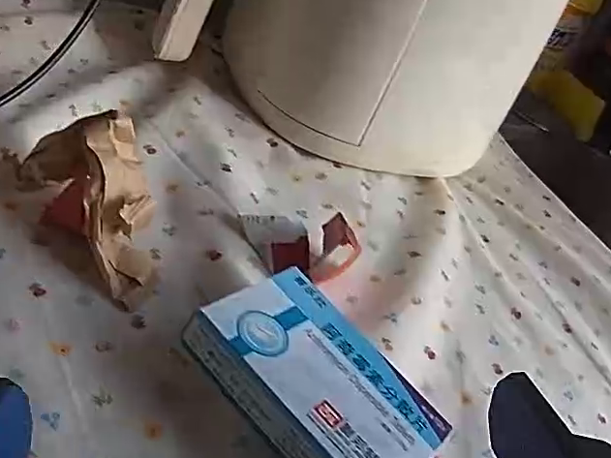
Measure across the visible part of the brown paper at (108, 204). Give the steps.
Actual span: about 8.0 cm
Endpoints: (61, 129), (154, 277)
Span in pixels = sqrt((154 - 61)^2 + (277 - 129)^2) = 175 px
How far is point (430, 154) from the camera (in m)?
0.405
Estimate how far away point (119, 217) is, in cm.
24.6
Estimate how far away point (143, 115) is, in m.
0.364
